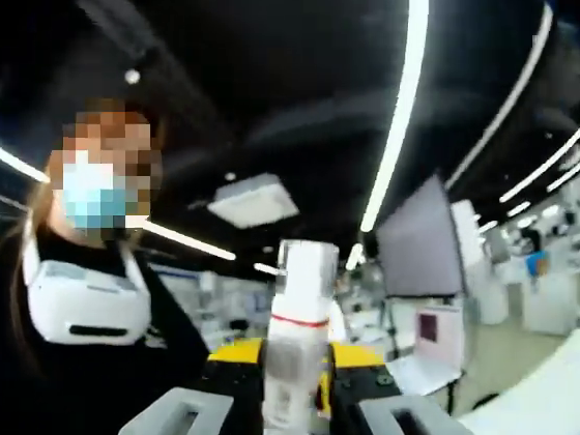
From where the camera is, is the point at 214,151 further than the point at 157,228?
No

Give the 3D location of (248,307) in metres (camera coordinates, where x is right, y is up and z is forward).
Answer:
(-1.075, -2.241, 5.159)

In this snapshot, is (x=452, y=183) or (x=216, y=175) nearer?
(x=216, y=175)

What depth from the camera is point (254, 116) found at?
6.362 ft

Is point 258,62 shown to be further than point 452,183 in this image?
No

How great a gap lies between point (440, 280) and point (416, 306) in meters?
0.36

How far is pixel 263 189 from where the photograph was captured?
247.2 cm

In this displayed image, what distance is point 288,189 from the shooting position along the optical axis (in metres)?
3.08

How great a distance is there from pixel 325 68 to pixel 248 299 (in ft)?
17.06

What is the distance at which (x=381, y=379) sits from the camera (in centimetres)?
6.3

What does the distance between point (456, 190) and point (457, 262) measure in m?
4.26

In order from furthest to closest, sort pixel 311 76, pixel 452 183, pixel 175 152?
pixel 452 183 > pixel 175 152 > pixel 311 76

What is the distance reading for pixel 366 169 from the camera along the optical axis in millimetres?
2846

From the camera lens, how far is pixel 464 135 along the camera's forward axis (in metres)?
2.19

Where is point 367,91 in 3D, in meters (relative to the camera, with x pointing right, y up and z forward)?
(0.711, 1.219, 1.759)

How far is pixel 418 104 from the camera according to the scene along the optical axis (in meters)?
1.85

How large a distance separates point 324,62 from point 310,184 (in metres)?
1.77

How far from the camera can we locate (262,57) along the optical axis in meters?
1.43

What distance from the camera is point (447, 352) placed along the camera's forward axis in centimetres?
50.7

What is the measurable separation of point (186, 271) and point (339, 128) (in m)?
4.91

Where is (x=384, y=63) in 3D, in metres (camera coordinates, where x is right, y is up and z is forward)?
(0.801, 1.383, 1.454)

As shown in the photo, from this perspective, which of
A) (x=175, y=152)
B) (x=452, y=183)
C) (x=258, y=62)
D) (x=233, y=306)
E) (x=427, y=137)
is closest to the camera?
(x=258, y=62)

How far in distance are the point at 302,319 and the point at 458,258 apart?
550 mm
